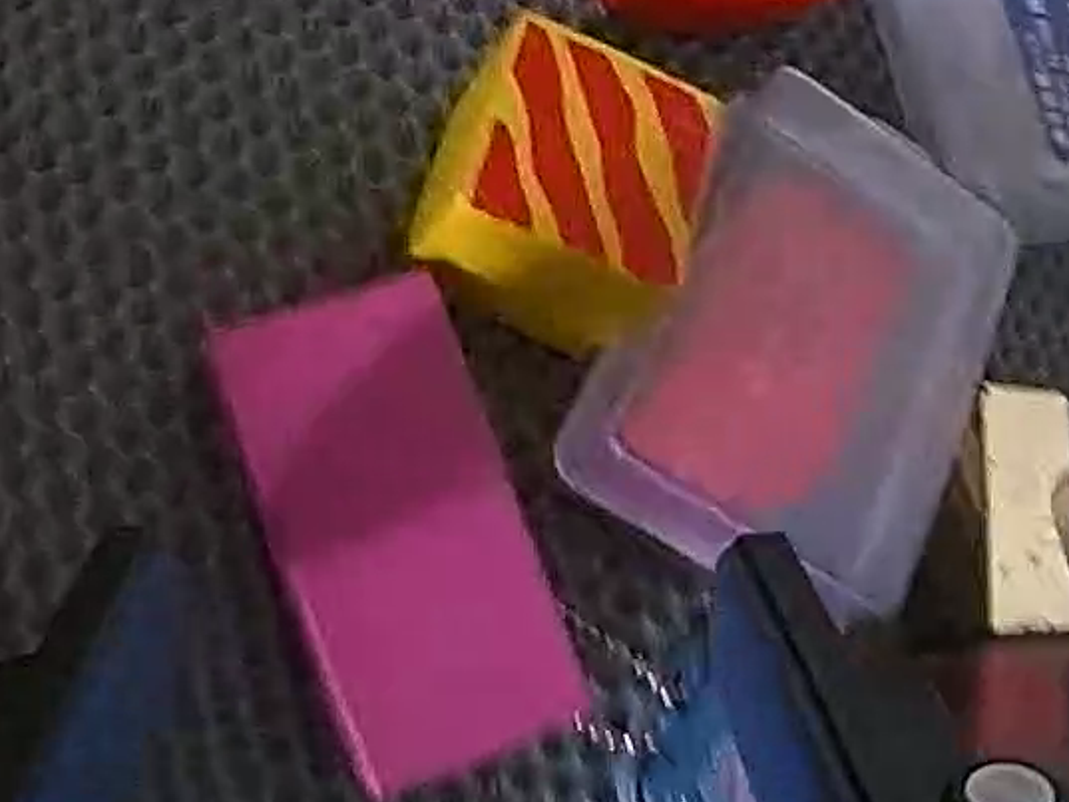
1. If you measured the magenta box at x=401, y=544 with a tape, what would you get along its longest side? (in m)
0.06 meters
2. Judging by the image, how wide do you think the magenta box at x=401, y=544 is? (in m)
0.03 meters
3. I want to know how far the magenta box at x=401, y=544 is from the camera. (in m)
0.15 meters
